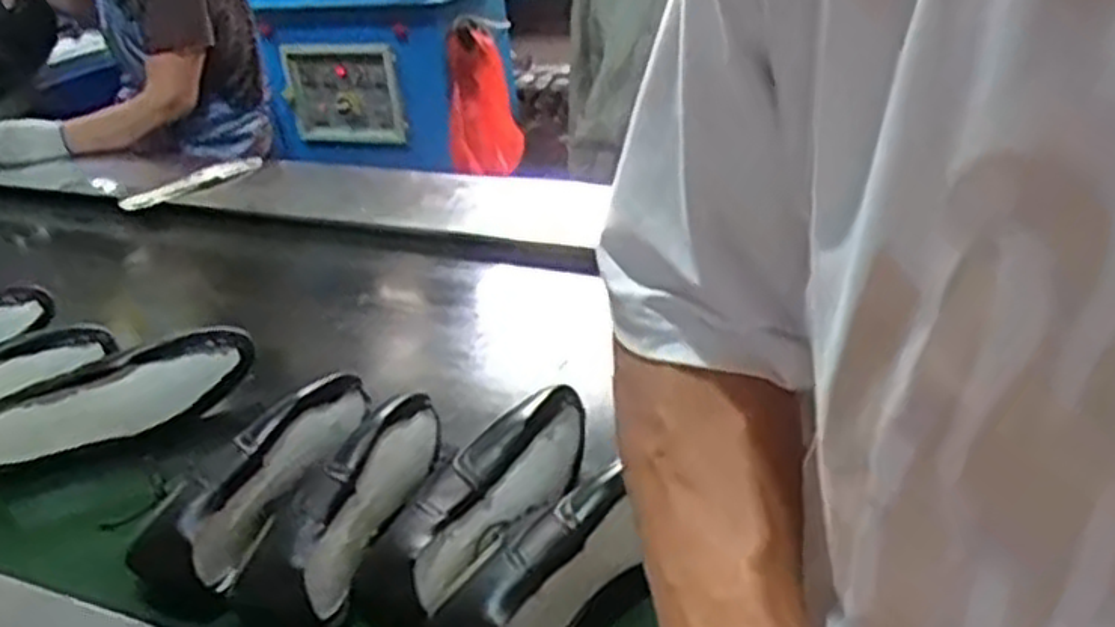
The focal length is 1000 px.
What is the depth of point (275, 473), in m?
0.898
